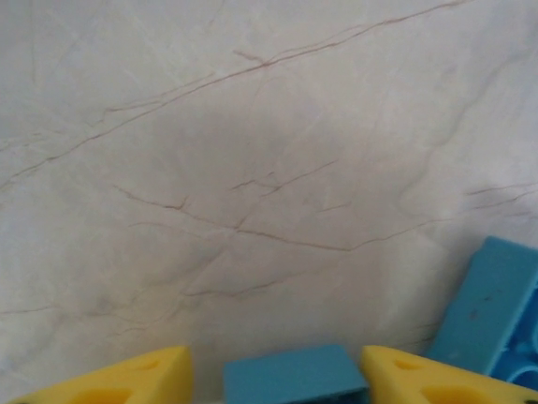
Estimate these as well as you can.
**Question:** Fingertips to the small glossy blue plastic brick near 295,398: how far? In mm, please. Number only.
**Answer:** 17

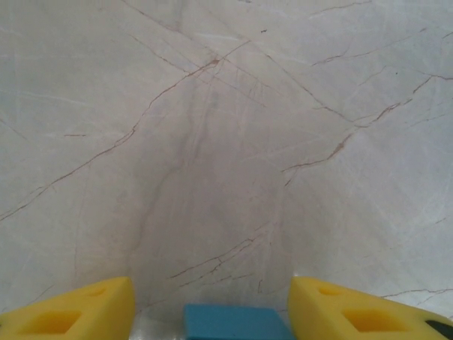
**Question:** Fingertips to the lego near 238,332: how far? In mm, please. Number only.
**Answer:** 14

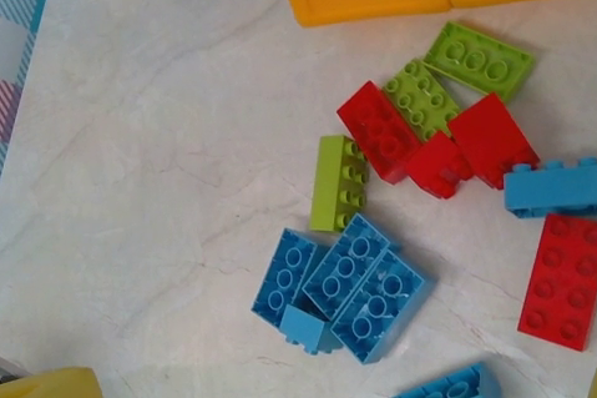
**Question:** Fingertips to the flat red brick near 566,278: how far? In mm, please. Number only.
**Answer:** 187

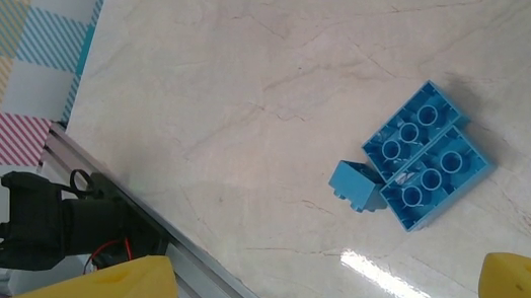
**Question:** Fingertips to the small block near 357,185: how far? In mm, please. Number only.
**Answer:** 166

